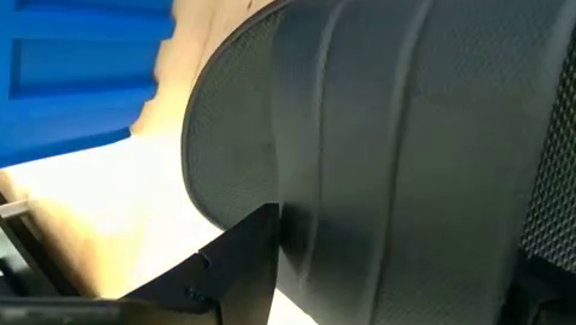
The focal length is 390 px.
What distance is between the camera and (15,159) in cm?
15.8

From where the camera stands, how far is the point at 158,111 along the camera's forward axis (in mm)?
193

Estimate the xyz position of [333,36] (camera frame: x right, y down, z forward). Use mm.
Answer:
(10, -27, 84)

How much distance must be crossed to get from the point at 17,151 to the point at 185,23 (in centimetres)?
8.5

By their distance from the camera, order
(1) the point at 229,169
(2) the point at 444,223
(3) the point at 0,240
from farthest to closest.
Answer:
(3) the point at 0,240
(1) the point at 229,169
(2) the point at 444,223

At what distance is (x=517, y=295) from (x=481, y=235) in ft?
0.042

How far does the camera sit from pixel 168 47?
0.587 feet

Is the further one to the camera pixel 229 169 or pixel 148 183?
pixel 148 183

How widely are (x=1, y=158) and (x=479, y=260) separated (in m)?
0.168

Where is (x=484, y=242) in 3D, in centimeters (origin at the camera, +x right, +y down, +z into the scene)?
(3.6, 1.4, 6.9)

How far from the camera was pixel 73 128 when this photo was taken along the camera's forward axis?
0.553 ft

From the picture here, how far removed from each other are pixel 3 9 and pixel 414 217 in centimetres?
12.6

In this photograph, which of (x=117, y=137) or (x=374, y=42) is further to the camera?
(x=117, y=137)

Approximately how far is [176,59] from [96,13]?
0.043m

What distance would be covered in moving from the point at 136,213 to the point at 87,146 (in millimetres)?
55

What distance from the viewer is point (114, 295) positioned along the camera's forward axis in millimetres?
262

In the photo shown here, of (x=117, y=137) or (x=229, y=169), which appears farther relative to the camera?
(x=117, y=137)

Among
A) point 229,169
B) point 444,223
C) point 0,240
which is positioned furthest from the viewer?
point 0,240

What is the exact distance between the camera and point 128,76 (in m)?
0.174

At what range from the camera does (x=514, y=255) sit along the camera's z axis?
0.067 meters

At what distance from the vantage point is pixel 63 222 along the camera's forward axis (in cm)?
28.0

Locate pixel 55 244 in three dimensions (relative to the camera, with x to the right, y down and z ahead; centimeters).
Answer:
(-17.2, 6.1, 29.4)

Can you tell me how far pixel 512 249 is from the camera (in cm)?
6.6
